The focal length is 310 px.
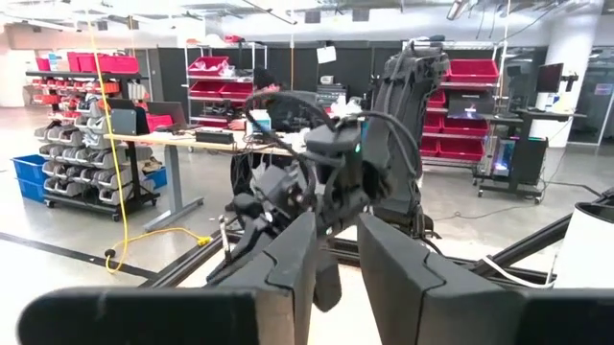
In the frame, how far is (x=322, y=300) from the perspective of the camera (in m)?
0.29

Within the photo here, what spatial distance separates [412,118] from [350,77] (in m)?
4.04

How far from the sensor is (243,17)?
485.2 cm

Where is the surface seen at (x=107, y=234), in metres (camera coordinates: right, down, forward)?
(-1.590, 0.466, 2.428)

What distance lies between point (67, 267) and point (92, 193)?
37.78 inches

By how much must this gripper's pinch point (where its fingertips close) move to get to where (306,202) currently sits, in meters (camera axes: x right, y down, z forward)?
(-0.013, 0.009, 0.211)

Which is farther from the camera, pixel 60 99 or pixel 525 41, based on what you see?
pixel 525 41

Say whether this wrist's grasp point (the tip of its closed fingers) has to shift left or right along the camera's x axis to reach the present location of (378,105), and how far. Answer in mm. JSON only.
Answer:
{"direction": "right", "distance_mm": 93}

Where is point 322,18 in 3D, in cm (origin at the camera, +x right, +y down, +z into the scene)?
(19.7, -233.1, 459.9)

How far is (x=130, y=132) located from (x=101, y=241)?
85.1 centimetres

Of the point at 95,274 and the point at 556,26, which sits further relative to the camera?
the point at 556,26

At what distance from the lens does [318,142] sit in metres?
0.34

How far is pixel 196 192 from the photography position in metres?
3.37

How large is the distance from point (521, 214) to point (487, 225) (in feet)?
1.79

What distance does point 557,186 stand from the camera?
378.1 centimetres

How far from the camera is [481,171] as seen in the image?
372.8 centimetres

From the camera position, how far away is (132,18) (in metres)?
4.97

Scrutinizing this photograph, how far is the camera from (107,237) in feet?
7.80

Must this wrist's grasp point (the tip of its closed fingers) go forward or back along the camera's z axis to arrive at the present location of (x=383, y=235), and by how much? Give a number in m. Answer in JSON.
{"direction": "back", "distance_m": 0.025}

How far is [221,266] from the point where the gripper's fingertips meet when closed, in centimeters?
26.0

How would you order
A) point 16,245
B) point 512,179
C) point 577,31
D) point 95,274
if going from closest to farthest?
1. point 95,274
2. point 16,245
3. point 512,179
4. point 577,31

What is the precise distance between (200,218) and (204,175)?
1.28m

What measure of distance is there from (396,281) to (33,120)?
19.642ft

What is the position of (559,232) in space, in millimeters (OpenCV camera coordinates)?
(394, 90, 484)

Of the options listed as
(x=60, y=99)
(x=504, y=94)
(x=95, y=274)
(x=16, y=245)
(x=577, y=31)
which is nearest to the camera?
(x=95, y=274)

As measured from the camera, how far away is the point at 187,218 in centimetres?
274.8

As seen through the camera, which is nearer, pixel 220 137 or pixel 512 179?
pixel 220 137
